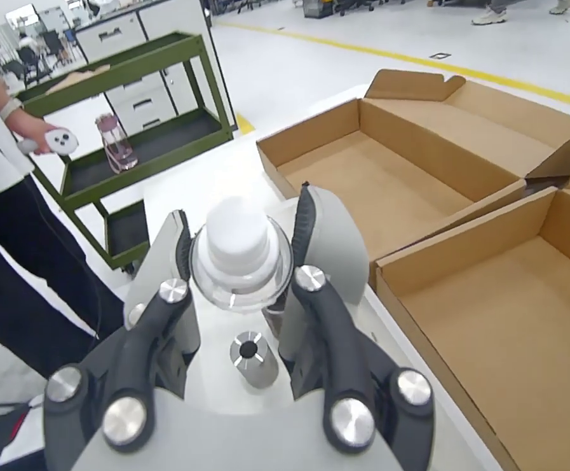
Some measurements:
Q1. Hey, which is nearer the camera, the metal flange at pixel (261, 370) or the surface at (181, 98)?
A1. metal flange at pixel (261, 370)

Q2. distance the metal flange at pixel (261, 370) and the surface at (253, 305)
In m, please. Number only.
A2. 0.212

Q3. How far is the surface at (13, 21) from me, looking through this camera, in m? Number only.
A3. 4.001

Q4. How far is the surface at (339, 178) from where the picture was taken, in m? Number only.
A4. 0.509

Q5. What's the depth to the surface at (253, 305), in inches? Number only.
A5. 4.2

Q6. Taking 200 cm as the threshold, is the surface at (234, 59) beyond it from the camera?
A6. yes

